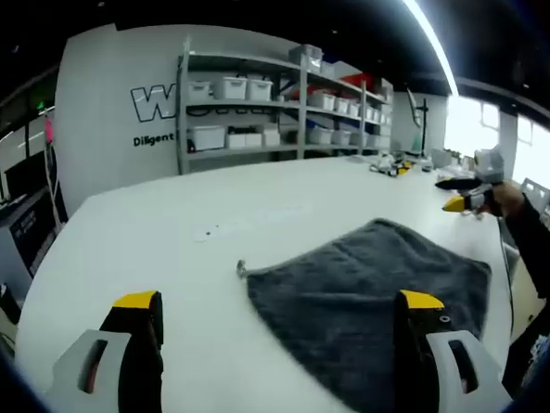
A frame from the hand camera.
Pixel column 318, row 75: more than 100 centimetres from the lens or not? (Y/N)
Y

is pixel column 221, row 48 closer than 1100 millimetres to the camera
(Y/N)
N

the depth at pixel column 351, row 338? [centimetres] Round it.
17 centimetres

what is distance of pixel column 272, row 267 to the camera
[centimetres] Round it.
29 centimetres

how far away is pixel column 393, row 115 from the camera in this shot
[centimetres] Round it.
461 centimetres

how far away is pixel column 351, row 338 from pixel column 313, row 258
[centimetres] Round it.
15 centimetres

